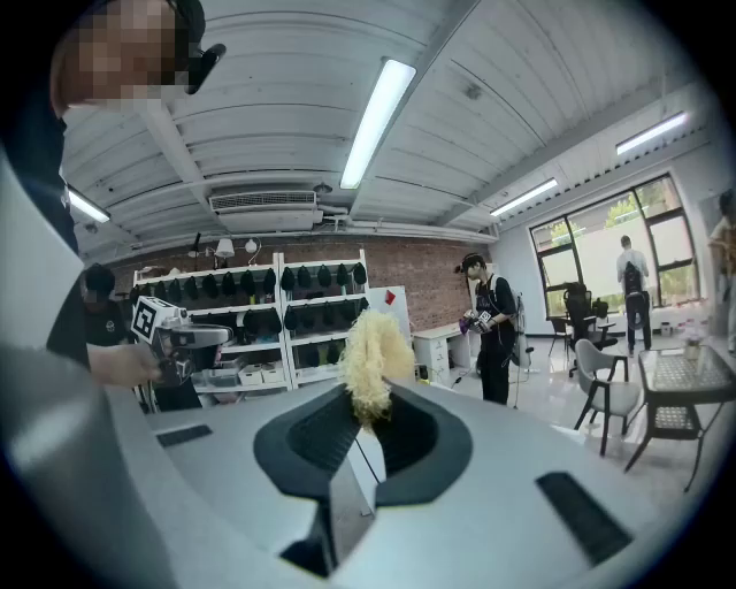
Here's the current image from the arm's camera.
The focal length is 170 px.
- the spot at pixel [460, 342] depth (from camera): 271.3 cm.
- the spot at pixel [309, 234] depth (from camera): 243.9 cm.
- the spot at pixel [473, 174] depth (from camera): 194.2 cm.
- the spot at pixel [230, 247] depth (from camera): 164.6 cm.
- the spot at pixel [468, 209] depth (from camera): 258.0 cm.
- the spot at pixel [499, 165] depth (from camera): 169.8 cm.
